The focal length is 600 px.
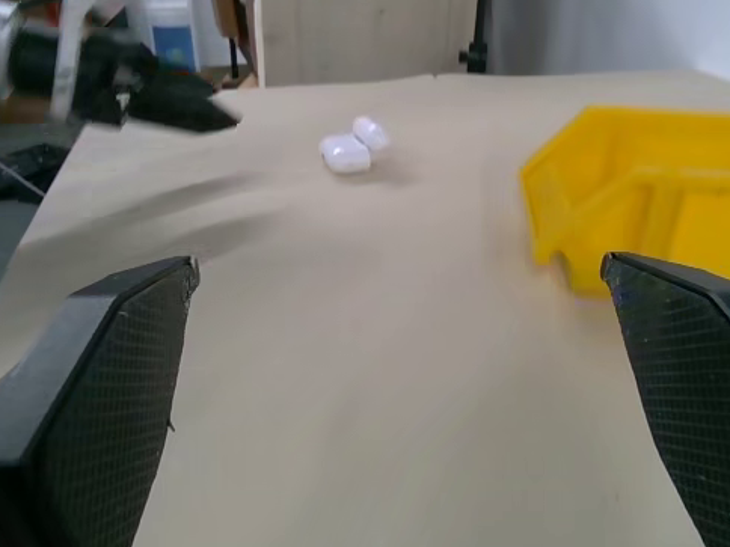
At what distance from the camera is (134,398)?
3.00 inches

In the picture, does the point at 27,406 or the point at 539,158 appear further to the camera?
the point at 539,158

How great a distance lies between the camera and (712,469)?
0.238 feet

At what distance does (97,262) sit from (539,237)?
0.887 feet

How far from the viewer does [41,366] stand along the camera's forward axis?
0.065m

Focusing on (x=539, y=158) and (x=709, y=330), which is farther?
(x=539, y=158)

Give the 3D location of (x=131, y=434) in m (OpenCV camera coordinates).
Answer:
(-0.029, 0.020, 0.075)

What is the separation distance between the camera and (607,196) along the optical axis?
308mm

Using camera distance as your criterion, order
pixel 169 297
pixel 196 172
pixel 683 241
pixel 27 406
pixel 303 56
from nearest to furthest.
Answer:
1. pixel 27 406
2. pixel 169 297
3. pixel 683 241
4. pixel 196 172
5. pixel 303 56

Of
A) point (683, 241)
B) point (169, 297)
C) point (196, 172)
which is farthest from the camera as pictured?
point (196, 172)

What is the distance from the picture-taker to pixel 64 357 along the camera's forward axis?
65 millimetres

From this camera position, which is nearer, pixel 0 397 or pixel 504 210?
pixel 0 397

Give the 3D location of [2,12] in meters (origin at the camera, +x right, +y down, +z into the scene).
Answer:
(-0.217, -0.156, 0.347)

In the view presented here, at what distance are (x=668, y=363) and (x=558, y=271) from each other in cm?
30.2

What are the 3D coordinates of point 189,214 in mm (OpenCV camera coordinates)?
(-127, -43, 428)

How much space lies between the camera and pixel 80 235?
401 mm

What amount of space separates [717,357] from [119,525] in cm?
7.4

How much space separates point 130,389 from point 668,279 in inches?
2.93

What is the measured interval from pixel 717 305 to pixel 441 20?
1.069 meters

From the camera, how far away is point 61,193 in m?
0.464

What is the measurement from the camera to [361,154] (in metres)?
0.495

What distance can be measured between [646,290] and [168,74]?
0.373 metres

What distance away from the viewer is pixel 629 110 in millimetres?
400
